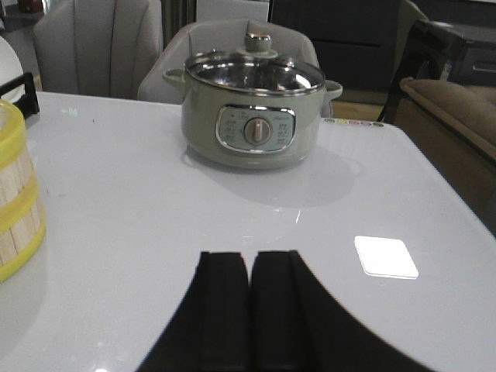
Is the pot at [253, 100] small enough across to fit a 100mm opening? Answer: No
